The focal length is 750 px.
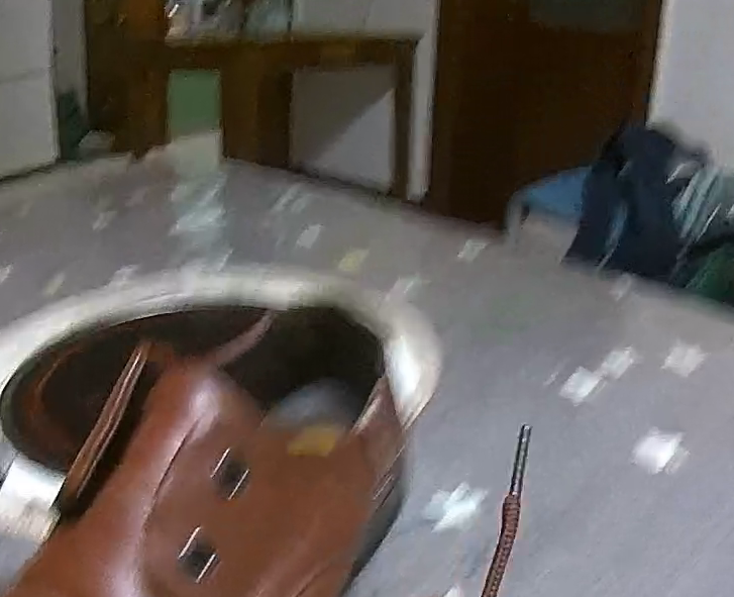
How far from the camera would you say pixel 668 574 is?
0.277 metres

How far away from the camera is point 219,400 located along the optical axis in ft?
0.782

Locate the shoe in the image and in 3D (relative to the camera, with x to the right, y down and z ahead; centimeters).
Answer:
[183, 573], at (-5.6, 7.8, 20.5)

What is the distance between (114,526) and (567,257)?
1285mm

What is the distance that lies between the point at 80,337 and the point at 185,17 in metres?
4.815

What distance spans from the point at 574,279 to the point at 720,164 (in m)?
1.672

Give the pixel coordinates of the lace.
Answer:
(501, 553)

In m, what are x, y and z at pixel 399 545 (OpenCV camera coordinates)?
(0.013, 0.102, 0.298)

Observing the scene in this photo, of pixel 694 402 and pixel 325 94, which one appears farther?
pixel 325 94

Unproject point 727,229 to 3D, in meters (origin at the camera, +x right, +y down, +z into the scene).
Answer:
(0.636, -0.147, 1.241)

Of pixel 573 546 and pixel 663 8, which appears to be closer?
pixel 573 546

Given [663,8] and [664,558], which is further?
[663,8]

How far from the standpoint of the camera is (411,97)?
2798mm

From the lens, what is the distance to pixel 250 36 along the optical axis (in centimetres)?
239.2

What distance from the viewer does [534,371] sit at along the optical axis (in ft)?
1.465

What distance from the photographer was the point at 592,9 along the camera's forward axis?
2.416 metres

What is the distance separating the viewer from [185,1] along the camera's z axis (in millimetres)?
4755

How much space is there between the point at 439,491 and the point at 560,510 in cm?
5.6

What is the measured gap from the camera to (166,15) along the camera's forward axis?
14.757ft
